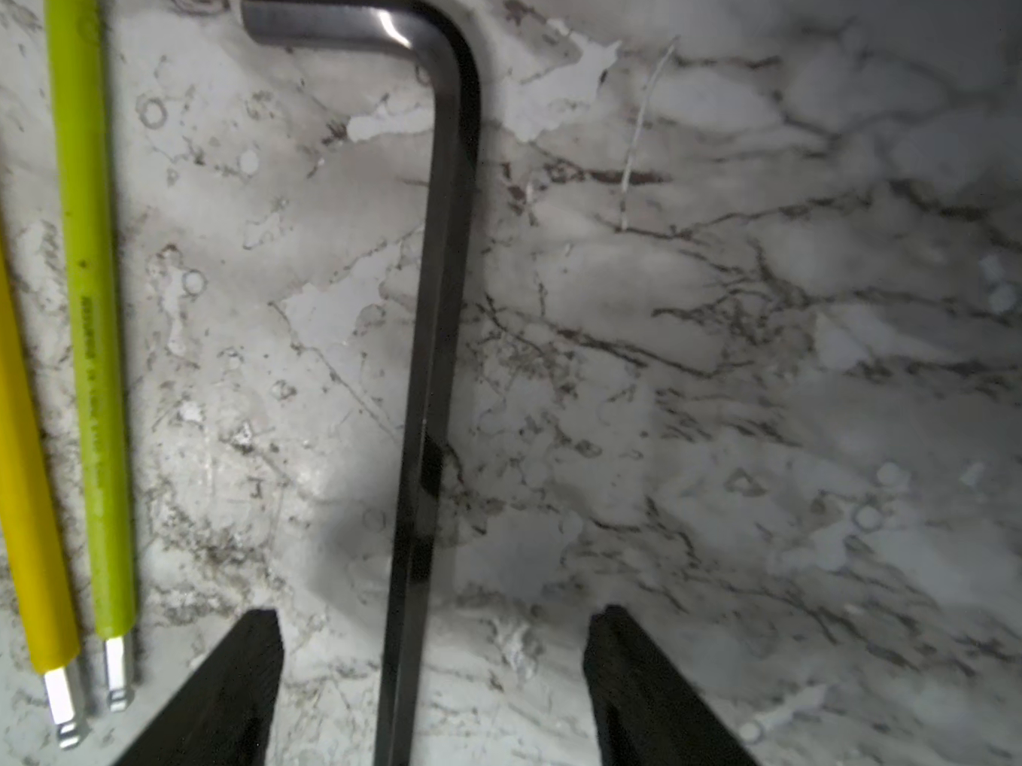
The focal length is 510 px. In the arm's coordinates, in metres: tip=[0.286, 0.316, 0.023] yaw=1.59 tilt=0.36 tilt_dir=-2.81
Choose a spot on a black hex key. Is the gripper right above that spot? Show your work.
Black hex key: at (434, 306)
Spot straight below the gripper: (446, 610)
Offset right in the image ≈ -0.003 m
Offset up in the image ≈ 0.059 m
Image right, in the arm's axes = (cos(yaw), sin(yaw)) = (cos(1.59), sin(1.59)) = (-0.019, 1.000)
Image up, in the arm's axes = (-sin(yaw), cos(yaw)) = (-1.000, -0.019)
Move = offset right · image right + offset up · image up = -0.003 · (-0.019, 1.000) + 0.059 · (-1.000, -0.019) = (-0.059, -0.004) m
Goal = tip + move = (0.286, 0.316) + (-0.059, -0.004) = (0.227, 0.312) m
Length of the move = √((-0.059)² + (-0.004)²) = 0.059 m
Lined up (within 0.02 m)? 0.059 ≥ 0.02, so no
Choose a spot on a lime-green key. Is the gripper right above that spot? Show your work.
Lime-green key: at (93, 306)
Spot straight below the gripper: (446, 610)
Offset right in the image ≈ -0.069 m
Offset up in the image ≈ 0.058 m
Image right, in the arm's axes = (cos(yaw), sin(yaw)) = (cos(1.59), sin(1.59)) = (-0.019, 1.000)
Image up, in the arm's axes = (-sin(yaw), cos(yaw)) = (-1.000, -0.019)
Move = offset right · image right + offset up · image up = -0.069 · (-0.019, 1.000) + 0.058 · (-1.000, -0.019) = (-0.057, -0.070) m
Goal = tip + move = (0.286, 0.316) + (-0.057, -0.070) = (0.229, 0.246) m
Length of the move = √((-0.057)² + (-0.070)²) = 0.090 m
Lined up (within 0.02 m)? 0.090 ≥ 0.02, so no
